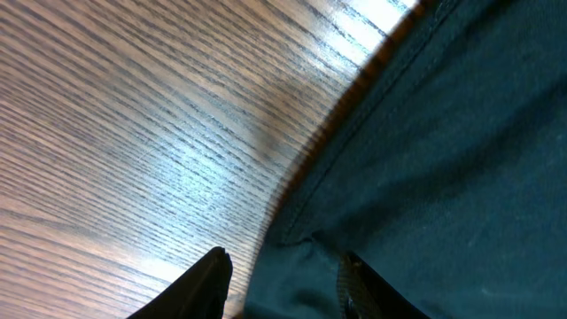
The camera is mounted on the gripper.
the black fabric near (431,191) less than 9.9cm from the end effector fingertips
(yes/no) yes
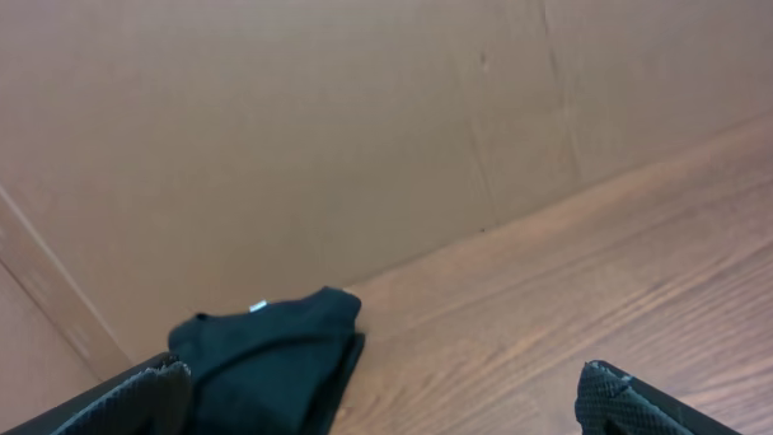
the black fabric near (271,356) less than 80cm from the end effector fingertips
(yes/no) yes
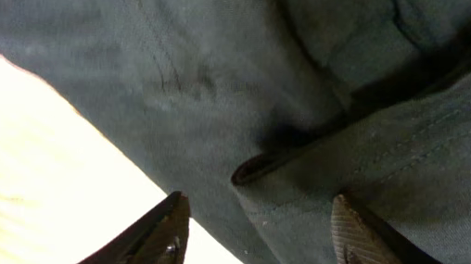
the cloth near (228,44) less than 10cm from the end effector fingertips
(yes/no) yes
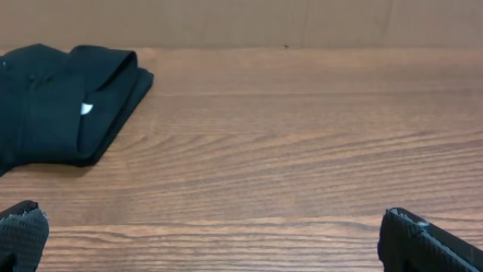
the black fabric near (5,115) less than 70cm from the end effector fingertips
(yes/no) yes
